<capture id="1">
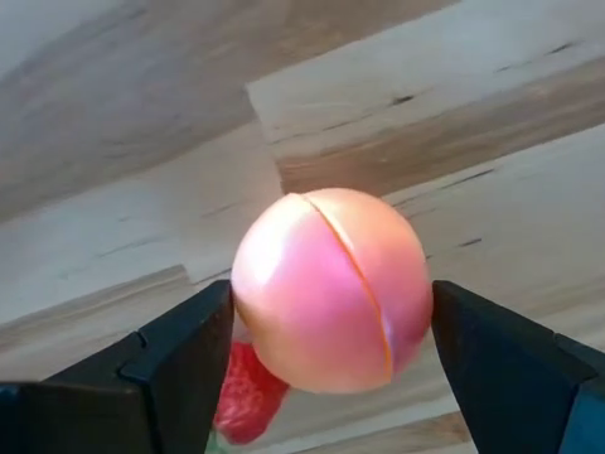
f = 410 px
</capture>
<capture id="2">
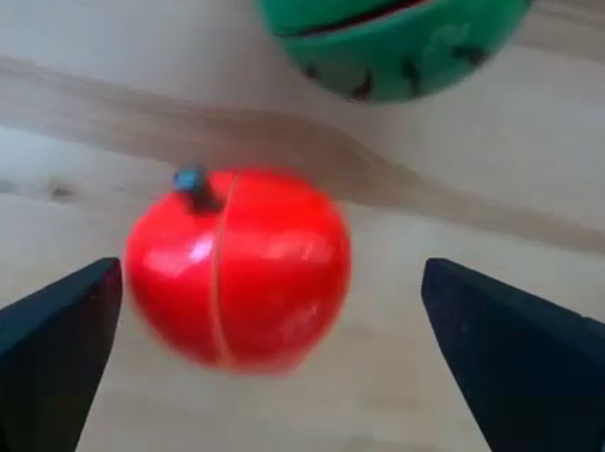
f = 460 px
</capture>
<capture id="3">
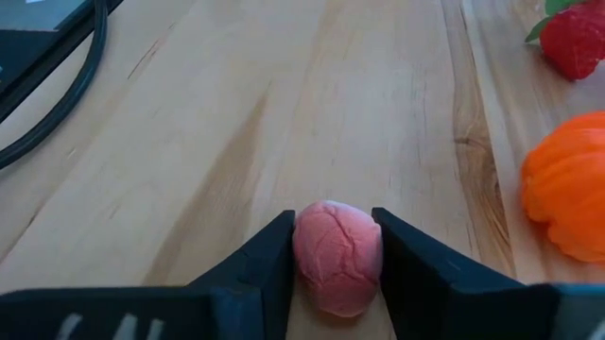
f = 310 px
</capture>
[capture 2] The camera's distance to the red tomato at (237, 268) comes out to 10.6 cm.
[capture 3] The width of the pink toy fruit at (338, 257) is 2.4 cm.
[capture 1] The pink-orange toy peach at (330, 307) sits 9.2 cm from the camera.
